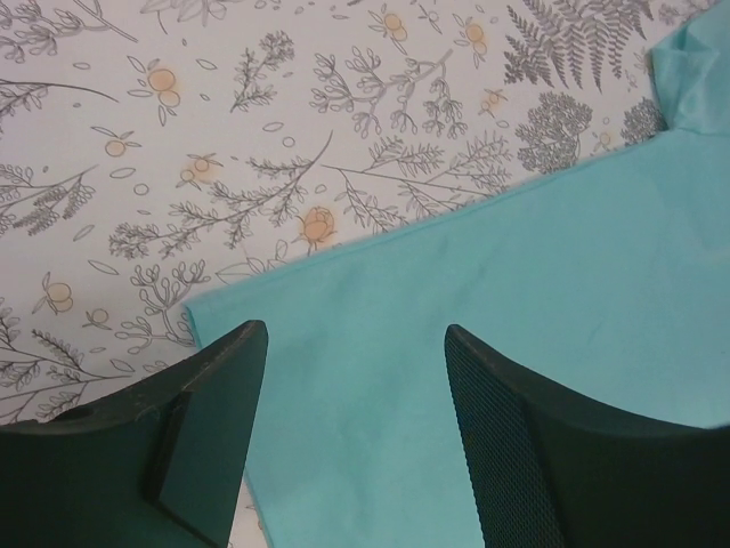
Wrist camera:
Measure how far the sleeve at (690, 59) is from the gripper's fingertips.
Approximately 38.0cm
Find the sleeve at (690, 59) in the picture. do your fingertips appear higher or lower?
Lower
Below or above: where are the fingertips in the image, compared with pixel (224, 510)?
Above
